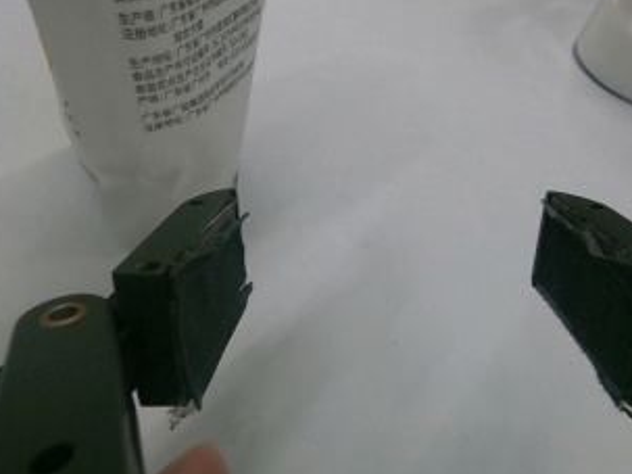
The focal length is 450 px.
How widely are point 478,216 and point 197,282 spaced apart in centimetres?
13.5

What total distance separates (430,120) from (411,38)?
0.226ft

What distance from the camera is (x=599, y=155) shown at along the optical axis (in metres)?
0.22

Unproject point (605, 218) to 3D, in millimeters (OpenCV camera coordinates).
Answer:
(58, -4, 85)

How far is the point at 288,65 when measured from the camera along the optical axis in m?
0.22

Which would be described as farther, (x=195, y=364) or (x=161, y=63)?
(x=161, y=63)

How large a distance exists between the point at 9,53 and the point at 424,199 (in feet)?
0.58

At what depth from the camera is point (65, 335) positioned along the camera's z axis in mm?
68

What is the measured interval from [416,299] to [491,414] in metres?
0.04

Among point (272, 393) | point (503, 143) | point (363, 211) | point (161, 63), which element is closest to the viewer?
point (161, 63)

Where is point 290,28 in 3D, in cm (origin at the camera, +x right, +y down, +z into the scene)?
(-1.3, -10.9, 23.6)

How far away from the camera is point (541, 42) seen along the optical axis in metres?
0.27

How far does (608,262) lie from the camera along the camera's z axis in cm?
7.6

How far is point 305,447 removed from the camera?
0.12 m

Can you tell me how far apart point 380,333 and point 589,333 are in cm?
7.1

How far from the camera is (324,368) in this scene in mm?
137

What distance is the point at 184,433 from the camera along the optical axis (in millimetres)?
122

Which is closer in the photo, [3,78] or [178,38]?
[178,38]

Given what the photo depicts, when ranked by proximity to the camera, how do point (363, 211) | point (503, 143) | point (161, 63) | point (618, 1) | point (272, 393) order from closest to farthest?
1. point (161, 63)
2. point (272, 393)
3. point (363, 211)
4. point (503, 143)
5. point (618, 1)

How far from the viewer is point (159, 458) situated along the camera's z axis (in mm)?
118

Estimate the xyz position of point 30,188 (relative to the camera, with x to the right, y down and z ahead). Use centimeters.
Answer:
(-9.4, -1.6, 15.8)

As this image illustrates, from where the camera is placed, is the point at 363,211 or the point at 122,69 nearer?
the point at 122,69

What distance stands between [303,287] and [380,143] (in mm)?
80
